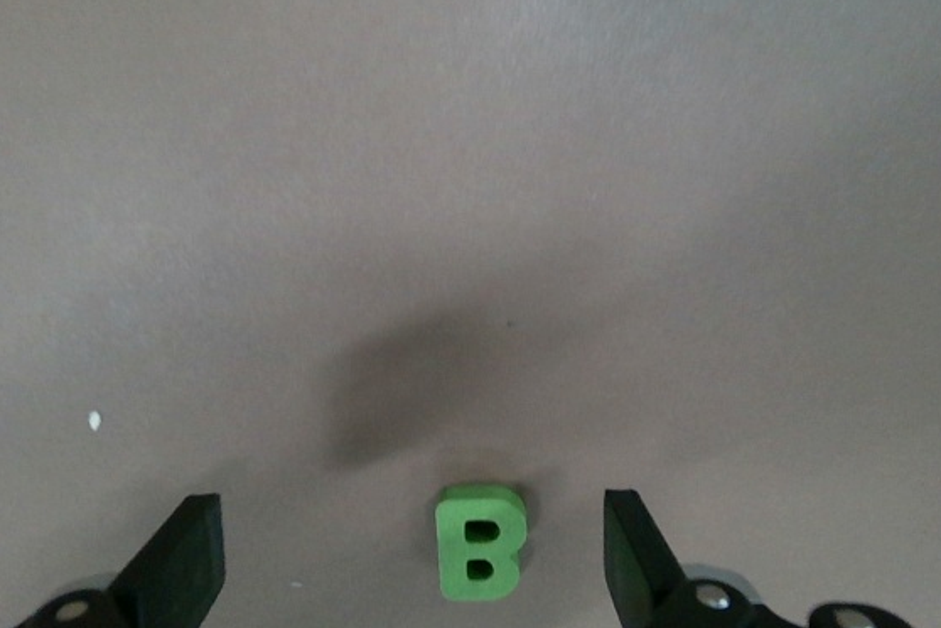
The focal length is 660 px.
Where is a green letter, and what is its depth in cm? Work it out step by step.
Position in the image: (479, 517)
Endpoints: (481, 485), (481, 600)
Span in pixels = 600 - 485 = 115 px
Physical span ≈ 3.3 cm
Distance = focal length * physical span / span in pixels = 660 * 3.3 / 115 = 18.9 cm
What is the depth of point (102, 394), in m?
0.18
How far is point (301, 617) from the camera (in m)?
0.19
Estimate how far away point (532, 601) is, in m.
0.19
